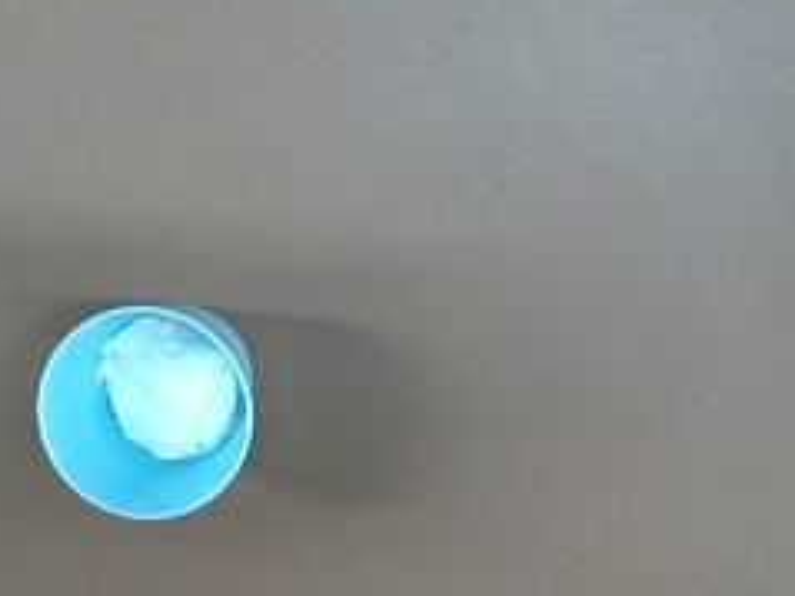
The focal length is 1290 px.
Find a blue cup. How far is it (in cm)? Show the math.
Position in the image: (98, 461)
Edges: (38, 412), (254, 412)
Size in pixels = 254 - 38 = 216 px
Physical size ~ 8.1 cm
Distance = focal length * physical size / size in pixels = 1290 * 8.1 / 216 = 48.4 cm
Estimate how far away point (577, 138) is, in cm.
50.4
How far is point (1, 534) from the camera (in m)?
0.548
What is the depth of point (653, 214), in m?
0.508
